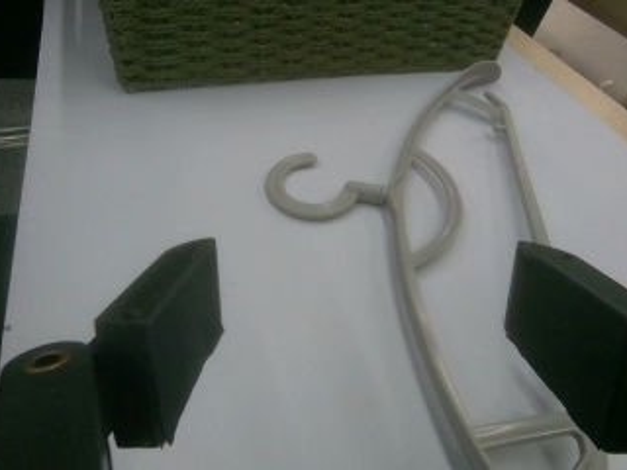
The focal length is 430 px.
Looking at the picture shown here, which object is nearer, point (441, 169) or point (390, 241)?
point (390, 241)

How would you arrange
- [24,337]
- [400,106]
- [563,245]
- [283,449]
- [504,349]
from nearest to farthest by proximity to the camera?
[283,449], [24,337], [504,349], [563,245], [400,106]

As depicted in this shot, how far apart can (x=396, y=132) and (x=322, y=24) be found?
111mm

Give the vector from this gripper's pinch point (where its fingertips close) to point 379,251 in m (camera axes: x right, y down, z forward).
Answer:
(0.030, 0.004, 0.156)

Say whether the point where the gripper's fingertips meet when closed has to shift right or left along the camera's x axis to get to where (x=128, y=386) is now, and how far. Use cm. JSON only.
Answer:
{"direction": "left", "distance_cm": 4.1}

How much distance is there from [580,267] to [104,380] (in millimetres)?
89

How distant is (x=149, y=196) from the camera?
277 mm

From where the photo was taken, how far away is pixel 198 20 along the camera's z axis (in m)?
0.33

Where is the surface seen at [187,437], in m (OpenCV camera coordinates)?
(-0.055, 0.088, 0.186)

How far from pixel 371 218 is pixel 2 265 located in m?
0.32

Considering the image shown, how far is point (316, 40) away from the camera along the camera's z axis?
0.37 m

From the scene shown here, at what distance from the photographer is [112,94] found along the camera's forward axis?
0.34m

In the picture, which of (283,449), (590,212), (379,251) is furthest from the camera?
(590,212)

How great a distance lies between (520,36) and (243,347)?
56.0cm

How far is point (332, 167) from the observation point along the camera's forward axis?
317 mm

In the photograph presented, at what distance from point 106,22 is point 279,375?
0.908 ft

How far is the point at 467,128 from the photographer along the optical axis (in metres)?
0.37

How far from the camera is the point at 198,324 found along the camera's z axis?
3.31 inches

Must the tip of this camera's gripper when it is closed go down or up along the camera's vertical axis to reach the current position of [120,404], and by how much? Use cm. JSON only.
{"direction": "down", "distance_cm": 2.0}

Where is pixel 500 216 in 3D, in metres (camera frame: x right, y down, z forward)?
(0.135, -0.013, 0.302)

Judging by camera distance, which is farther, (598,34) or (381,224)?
(598,34)

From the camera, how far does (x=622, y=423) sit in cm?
6.9

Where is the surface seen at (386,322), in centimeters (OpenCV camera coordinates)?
(4.1, 4.8, 23.5)

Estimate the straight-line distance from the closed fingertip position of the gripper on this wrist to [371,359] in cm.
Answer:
12.3

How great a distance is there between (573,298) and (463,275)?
0.19 m

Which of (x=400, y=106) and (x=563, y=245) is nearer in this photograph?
(x=563, y=245)

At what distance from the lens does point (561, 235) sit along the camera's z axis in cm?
29.7
